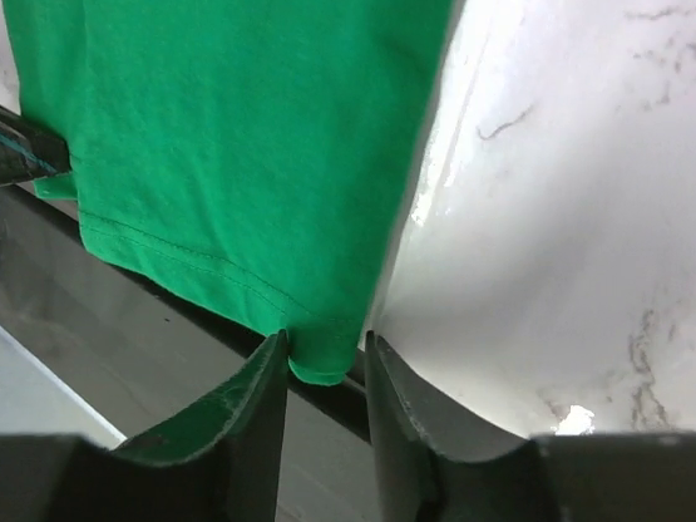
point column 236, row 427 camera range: 7.9 centimetres
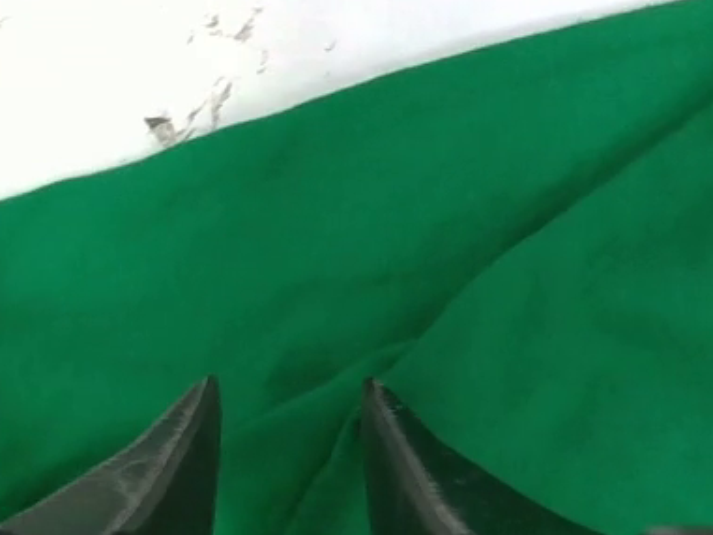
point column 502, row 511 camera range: 8.3 centimetres
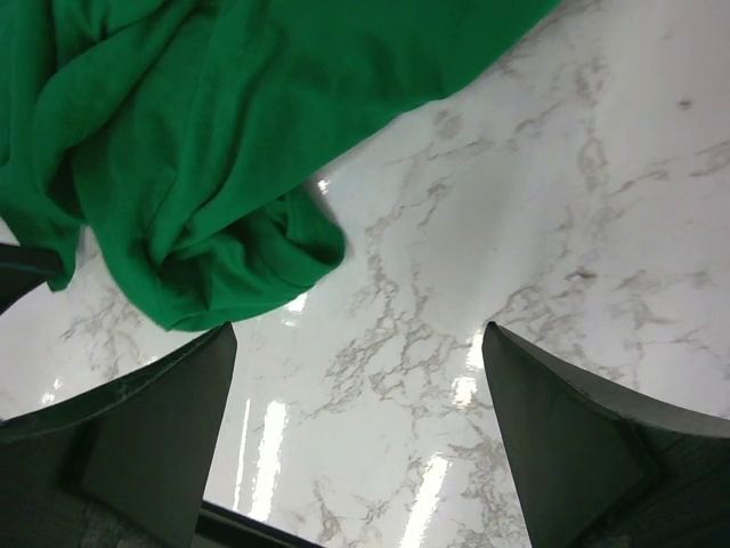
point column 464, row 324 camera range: 23.2 centimetres
